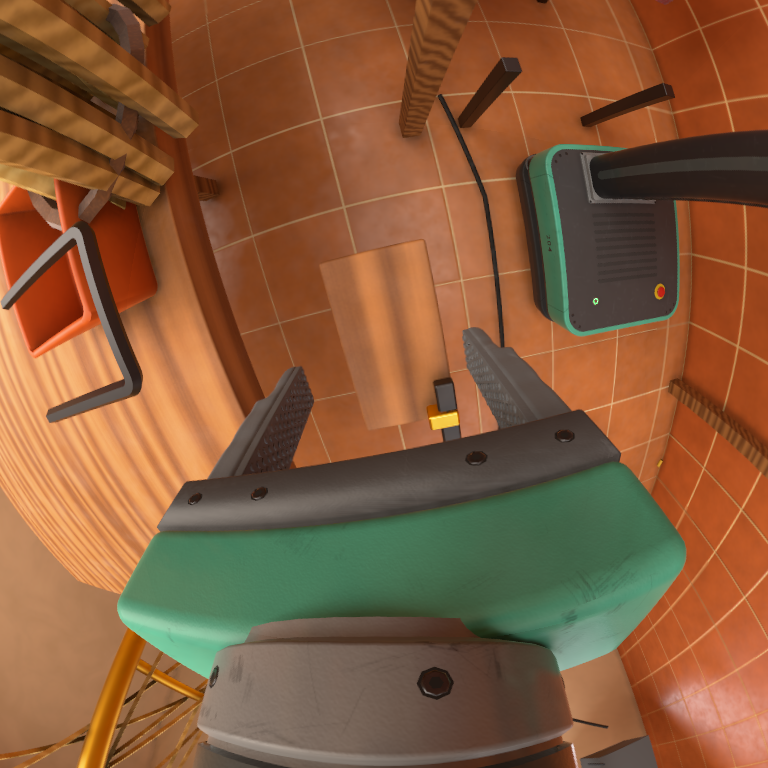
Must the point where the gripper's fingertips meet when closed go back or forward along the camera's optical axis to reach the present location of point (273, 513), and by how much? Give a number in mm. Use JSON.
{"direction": "back", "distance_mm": 120}

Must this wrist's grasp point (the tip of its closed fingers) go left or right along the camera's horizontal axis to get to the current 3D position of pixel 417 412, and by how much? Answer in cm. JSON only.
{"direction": "right", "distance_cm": 2.5}

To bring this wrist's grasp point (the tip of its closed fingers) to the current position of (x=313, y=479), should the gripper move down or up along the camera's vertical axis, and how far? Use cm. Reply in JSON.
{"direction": "down", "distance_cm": 3.2}

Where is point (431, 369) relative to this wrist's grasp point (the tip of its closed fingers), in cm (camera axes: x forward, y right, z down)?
(4.7, 3.3, -0.1)

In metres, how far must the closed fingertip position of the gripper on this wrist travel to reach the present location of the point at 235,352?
0.153

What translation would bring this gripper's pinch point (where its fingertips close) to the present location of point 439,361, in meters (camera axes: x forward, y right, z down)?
(0.045, 0.038, -0.006)

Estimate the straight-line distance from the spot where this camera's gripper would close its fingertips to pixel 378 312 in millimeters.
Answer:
48

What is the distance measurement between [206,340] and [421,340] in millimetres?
164

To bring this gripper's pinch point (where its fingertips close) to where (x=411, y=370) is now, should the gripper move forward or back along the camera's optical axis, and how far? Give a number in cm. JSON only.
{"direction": "forward", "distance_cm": 4.8}

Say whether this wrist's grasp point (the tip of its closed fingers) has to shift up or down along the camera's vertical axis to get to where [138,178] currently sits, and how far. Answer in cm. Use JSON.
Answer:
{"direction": "up", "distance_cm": 12.1}

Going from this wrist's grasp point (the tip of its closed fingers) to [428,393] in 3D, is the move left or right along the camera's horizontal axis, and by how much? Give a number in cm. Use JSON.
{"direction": "right", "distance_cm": 3.2}

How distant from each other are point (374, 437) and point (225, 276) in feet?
2.560

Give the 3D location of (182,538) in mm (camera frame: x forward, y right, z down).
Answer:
(60, -46, 35)

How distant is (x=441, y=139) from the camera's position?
789 millimetres

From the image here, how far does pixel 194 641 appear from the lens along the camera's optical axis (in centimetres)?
3.9

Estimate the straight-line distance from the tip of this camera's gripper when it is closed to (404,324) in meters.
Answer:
0.047

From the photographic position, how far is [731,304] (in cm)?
72.9

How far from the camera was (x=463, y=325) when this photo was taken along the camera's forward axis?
1046 millimetres

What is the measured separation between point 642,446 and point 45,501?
2119mm

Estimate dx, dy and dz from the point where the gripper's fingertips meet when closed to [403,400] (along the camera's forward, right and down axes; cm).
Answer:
(5.8, 1.4, 2.2)
